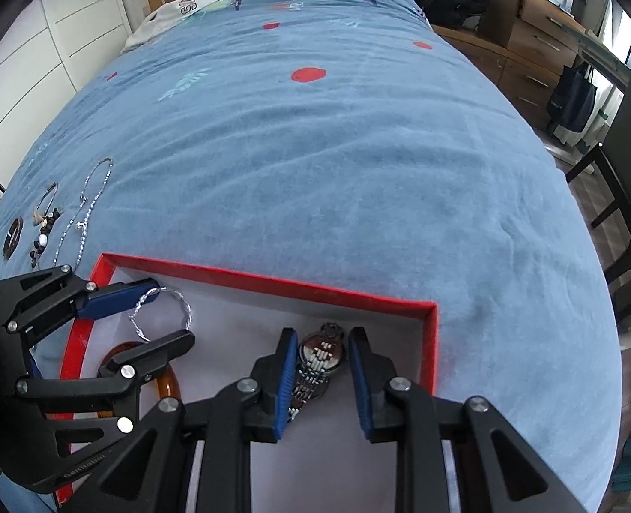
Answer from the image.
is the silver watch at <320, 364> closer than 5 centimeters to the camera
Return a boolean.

False

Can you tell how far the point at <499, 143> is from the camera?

0.197 meters or so.

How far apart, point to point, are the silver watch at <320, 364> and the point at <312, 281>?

It's about 0.045 meters.

